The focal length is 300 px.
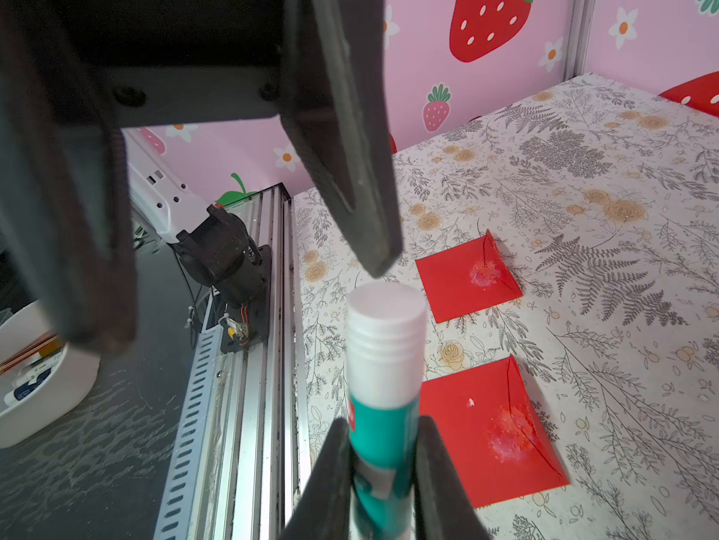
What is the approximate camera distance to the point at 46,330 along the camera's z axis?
24.20 inches

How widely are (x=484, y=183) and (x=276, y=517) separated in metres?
0.52

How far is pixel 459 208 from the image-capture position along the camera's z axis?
497 millimetres

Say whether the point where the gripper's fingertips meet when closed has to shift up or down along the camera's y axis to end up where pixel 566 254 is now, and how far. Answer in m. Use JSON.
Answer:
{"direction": "up", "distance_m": 0.068}

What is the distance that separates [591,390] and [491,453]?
112 mm

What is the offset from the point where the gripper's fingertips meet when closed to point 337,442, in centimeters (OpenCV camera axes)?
(-1.3, -0.6, -1.3)

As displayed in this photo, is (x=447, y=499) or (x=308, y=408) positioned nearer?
(x=447, y=499)

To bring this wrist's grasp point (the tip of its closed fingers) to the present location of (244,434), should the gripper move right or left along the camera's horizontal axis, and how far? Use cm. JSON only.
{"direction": "left", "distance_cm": 14.3}

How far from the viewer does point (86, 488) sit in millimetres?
396

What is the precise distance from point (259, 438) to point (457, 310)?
276mm

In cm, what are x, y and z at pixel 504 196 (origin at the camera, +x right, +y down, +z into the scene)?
(24.0, -11.3, 48.0)

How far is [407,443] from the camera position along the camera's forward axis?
7.8 cm

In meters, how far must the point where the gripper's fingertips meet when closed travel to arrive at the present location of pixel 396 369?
0.04

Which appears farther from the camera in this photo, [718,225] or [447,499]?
[718,225]

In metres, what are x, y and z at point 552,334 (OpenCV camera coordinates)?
(0.215, 0.066, 0.320)

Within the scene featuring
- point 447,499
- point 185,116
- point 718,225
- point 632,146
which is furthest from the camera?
point 632,146

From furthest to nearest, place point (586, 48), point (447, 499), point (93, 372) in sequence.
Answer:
point (586, 48), point (93, 372), point (447, 499)

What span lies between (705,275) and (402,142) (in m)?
0.59

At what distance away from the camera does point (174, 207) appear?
390mm

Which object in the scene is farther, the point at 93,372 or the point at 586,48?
the point at 586,48

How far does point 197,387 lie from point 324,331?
0.19 m

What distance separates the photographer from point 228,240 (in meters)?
0.43

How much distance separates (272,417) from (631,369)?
15.24 inches

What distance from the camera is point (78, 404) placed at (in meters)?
0.49

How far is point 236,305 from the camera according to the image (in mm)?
492

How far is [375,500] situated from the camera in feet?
0.27

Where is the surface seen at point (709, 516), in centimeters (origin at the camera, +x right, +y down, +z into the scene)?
(25.6, 16.8, 20.5)
